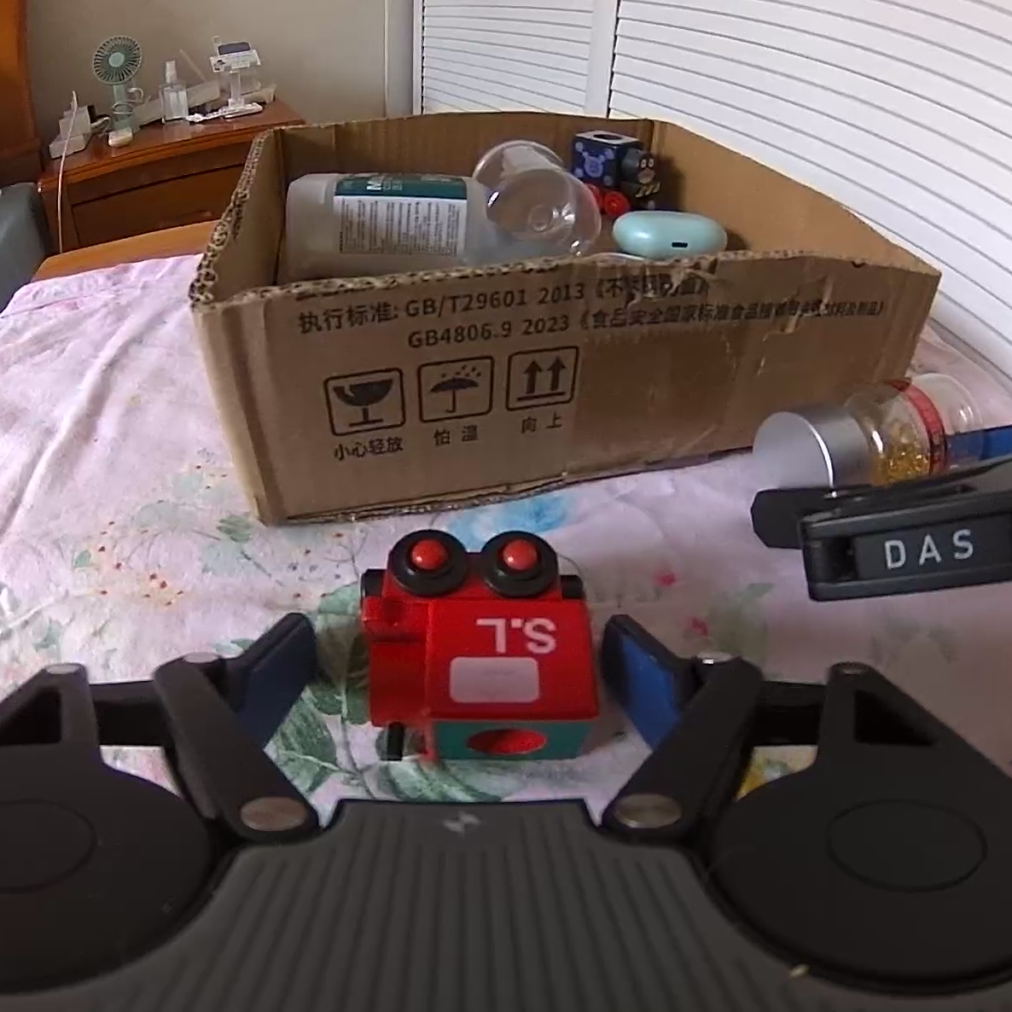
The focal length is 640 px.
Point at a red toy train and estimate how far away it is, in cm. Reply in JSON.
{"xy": [479, 643], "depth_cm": 12.9}
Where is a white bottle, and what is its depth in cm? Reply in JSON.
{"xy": [171, 96], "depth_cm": 99.0}
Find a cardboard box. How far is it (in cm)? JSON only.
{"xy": [413, 390], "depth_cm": 16.6}
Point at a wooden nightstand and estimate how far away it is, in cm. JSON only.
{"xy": [176, 174], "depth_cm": 90.6}
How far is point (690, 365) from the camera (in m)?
0.181
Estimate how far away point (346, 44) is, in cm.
120.9
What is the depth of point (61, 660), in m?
0.153
